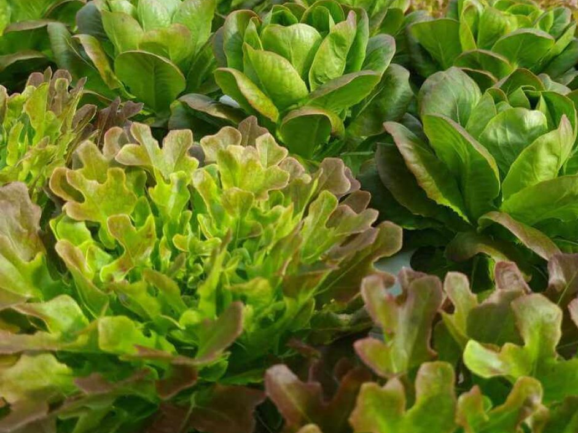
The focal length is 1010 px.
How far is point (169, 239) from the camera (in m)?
0.889
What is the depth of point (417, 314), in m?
0.770
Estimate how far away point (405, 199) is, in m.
1.073
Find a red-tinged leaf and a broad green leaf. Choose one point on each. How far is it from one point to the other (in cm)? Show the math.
Red-tinged leaf: pixel (400, 323), depth ~ 76.5 cm
Broad green leaf: pixel (561, 199), depth ~ 100.6 cm
Gap across the image ~ 19.9 cm
Depth gap = 100.6 - 76.5 = 24.1 cm
Total distance = sqrt(gap across the image**2 + depth gap**2) = sqrt(19.9**2 + 24.1**2) = 31.3 cm
